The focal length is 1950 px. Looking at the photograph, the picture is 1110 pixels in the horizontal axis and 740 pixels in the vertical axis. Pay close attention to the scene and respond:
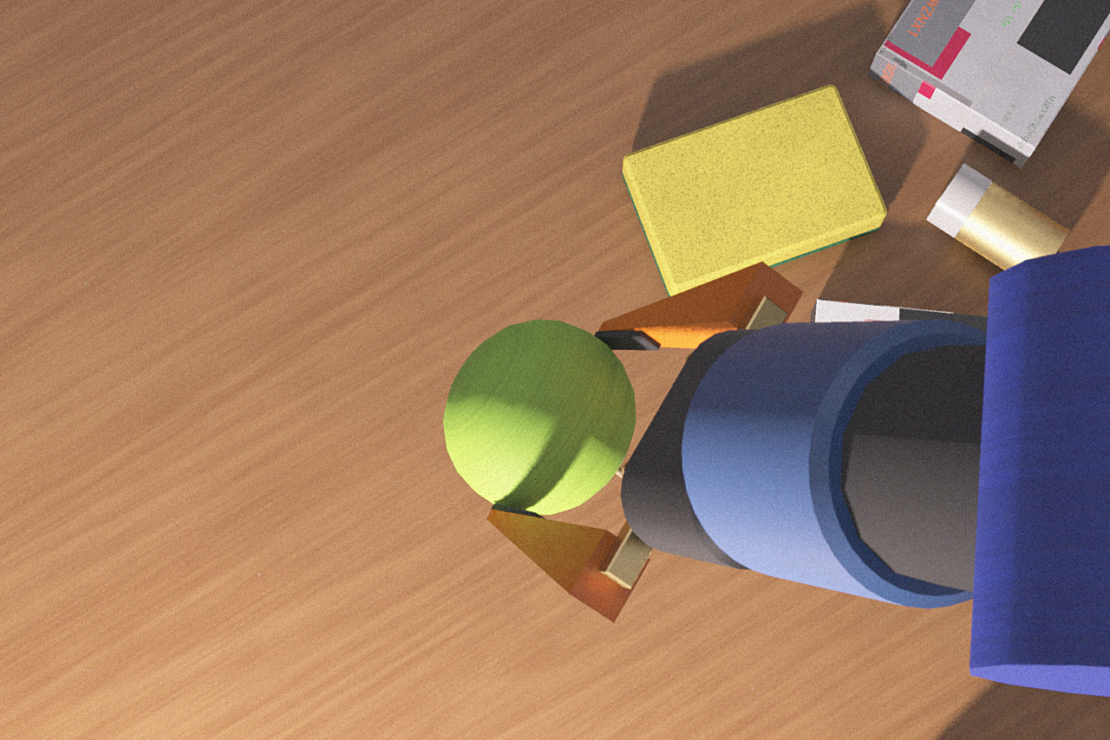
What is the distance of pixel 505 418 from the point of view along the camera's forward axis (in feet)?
1.915

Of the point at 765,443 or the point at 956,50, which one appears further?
the point at 956,50

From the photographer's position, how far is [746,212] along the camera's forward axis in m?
0.950

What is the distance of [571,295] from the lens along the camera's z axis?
96.8cm

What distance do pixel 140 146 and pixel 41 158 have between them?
50mm

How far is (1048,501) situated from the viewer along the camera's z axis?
0.329m

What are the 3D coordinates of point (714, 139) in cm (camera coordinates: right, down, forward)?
(7.9, -11.4, 95.8)

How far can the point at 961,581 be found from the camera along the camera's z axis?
385 millimetres

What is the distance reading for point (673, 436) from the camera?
0.493 metres

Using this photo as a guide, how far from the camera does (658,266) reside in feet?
3.169

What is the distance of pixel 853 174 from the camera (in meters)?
0.953

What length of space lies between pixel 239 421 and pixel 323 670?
0.129 meters

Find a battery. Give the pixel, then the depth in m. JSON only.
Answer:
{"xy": [995, 221], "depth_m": 0.941}

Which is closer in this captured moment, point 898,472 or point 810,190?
point 898,472

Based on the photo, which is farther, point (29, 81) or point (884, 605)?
point (29, 81)

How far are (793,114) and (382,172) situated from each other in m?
0.207

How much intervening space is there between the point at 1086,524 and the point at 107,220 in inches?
28.93

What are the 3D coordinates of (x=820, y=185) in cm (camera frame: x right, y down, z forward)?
(13.0, -9.0, 95.2)
